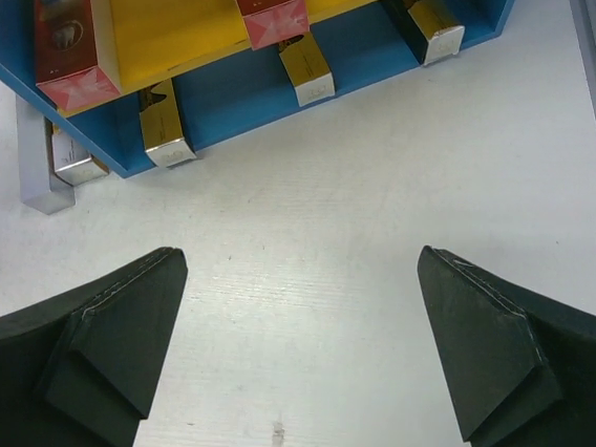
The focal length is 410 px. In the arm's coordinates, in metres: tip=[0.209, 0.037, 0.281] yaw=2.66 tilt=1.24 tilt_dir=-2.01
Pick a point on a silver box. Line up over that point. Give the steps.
Silver box: pixel (46, 194)
Going straight down, the gripper lands at: (334, 315)
Error right in the image ≈ -0.326 m
Error up in the image ≈ 0.131 m
Image right, in the arm's axes = (cos(yaw), sin(yaw)) = (cos(2.66), sin(2.66)) = (-0.886, 0.463)
Image up, in the arm's axes = (-sin(yaw), cos(yaw)) = (-0.463, -0.886)
Move = error right · image right + error up · image up = -0.326 · (-0.886, 0.463) + 0.131 · (-0.463, -0.886) = (0.228, -0.267) m
Target = tip + move = (0.209, 0.037) + (0.228, -0.267) = (0.437, -0.230) m
Length of the move = √(0.228² + (-0.267)²) = 0.351 m
Lined up before moving (within 0.02 m)? 0.351 ≥ 0.02, so no
